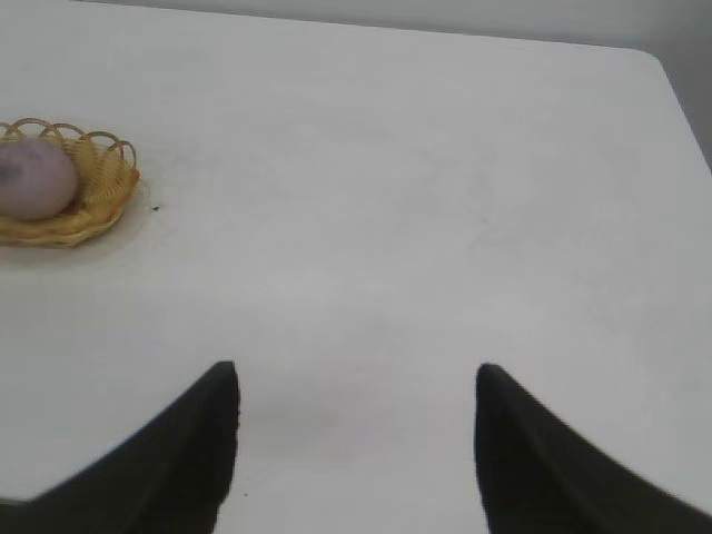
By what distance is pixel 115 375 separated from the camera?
1.181ft

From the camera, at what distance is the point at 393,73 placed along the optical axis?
59.3 centimetres

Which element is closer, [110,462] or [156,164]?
[110,462]

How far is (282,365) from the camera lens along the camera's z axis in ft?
1.204

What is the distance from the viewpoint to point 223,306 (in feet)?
1.300

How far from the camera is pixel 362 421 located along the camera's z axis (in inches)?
13.54

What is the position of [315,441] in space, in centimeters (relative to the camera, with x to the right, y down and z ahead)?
(-2.6, 10.9, 33.5)

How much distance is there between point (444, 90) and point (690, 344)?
0.323 meters

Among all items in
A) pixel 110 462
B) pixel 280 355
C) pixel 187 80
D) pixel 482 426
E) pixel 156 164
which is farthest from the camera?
pixel 187 80

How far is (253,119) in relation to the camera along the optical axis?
537 mm

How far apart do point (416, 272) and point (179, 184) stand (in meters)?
0.212

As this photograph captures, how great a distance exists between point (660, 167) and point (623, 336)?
195 mm

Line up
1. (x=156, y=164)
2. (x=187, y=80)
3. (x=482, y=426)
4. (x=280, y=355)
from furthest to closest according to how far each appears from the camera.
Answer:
(x=187, y=80)
(x=156, y=164)
(x=280, y=355)
(x=482, y=426)

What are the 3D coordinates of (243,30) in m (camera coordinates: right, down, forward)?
(-0.130, -0.251, 0.642)

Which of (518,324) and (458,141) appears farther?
(458,141)

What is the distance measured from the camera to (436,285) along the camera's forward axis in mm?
412

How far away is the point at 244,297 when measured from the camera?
40.2cm

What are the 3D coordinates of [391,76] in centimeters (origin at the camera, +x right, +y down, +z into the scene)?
(3.2, -18.4, 59.0)

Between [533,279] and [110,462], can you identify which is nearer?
[110,462]

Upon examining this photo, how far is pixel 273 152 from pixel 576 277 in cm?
27.3

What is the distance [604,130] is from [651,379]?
0.863 ft

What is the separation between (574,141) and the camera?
1.722ft

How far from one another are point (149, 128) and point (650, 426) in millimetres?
461
